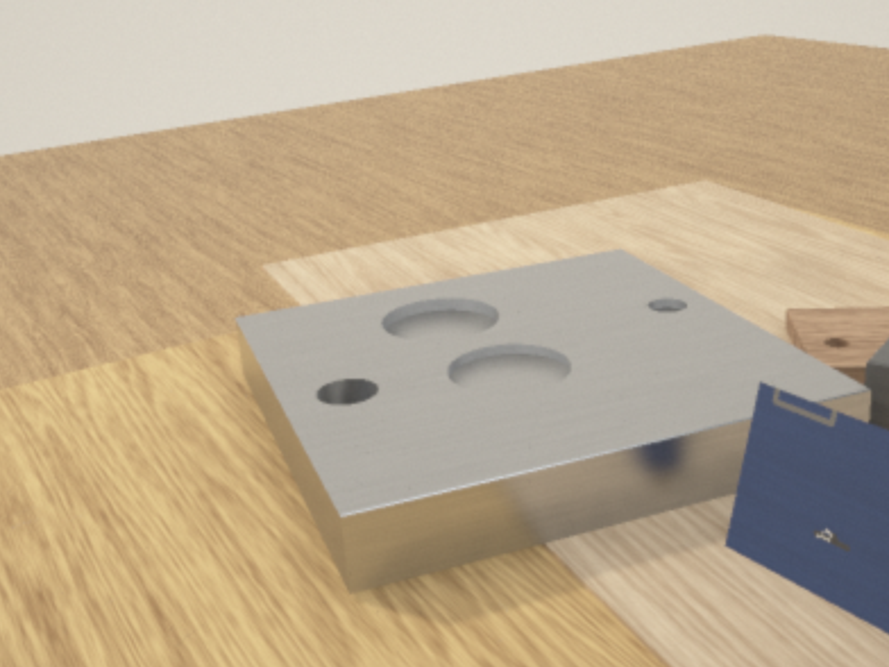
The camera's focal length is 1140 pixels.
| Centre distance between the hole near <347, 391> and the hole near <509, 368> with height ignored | 65 mm |
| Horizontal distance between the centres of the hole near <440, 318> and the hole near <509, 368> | 65 mm |
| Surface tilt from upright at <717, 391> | 90 deg |
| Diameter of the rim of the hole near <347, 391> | 24 mm |
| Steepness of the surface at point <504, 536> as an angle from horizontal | 90 deg |
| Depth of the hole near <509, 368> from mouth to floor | 4 mm |
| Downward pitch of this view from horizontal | 22 deg |
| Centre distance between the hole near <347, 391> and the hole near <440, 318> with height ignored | 80 mm |
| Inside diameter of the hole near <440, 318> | 53 mm |
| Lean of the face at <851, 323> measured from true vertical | 90 deg |
